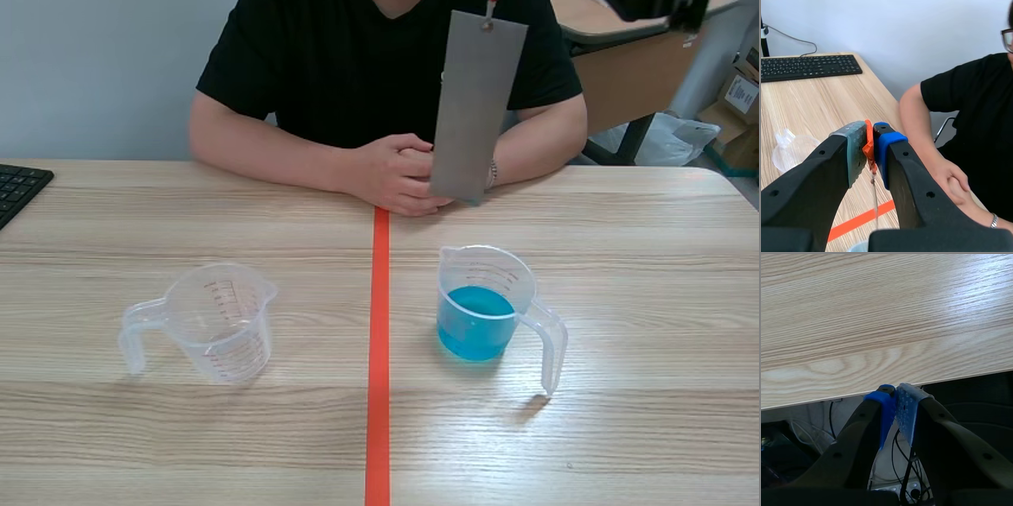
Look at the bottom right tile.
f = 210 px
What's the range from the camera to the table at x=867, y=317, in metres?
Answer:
0.188 m
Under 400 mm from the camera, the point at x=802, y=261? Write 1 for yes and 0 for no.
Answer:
1
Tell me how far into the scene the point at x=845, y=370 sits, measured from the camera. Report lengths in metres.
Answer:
0.184 m
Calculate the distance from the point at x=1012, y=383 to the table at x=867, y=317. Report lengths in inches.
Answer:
12.5 in
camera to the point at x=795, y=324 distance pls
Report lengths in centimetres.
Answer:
19.5 cm
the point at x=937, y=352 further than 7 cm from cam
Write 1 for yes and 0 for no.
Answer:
1
